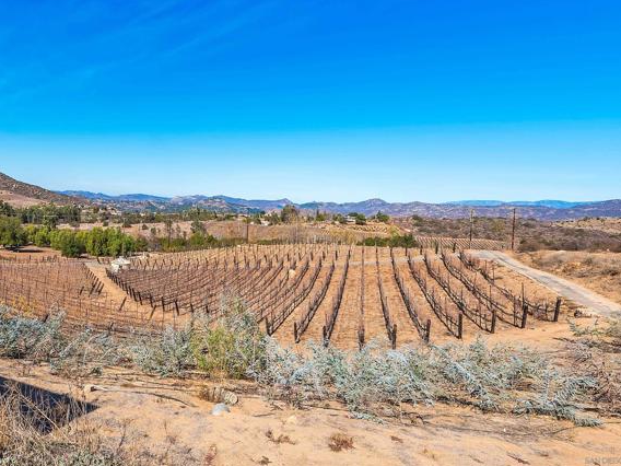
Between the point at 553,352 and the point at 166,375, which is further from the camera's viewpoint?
the point at 553,352

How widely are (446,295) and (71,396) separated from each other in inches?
916

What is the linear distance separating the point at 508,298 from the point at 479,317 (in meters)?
4.39

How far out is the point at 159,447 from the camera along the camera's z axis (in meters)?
4.69

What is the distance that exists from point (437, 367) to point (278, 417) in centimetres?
383

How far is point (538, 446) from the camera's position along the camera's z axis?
574 centimetres

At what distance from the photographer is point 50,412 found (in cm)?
493

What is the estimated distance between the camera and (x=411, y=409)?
22.8 ft

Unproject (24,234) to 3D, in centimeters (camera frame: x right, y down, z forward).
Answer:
(-5057, 33, 6716)

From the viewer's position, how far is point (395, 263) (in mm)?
34637

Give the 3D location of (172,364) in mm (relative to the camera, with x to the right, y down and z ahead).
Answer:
(-2816, 2684, 7846)

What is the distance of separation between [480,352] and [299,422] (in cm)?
509

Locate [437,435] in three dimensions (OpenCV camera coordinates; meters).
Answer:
(1.84, 2.94, 5.75)

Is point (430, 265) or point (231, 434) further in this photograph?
point (430, 265)

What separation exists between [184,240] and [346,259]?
41.3 meters

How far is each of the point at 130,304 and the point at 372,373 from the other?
23.9 meters

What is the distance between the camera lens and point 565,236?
189ft

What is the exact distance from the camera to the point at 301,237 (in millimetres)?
71175

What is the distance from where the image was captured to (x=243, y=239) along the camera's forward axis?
75.8 m

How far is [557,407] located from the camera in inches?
272

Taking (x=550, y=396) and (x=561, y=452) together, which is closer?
(x=561, y=452)

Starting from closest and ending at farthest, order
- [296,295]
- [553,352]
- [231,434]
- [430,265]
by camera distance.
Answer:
[231,434] < [553,352] < [296,295] < [430,265]

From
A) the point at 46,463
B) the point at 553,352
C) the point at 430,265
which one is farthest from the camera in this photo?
the point at 430,265
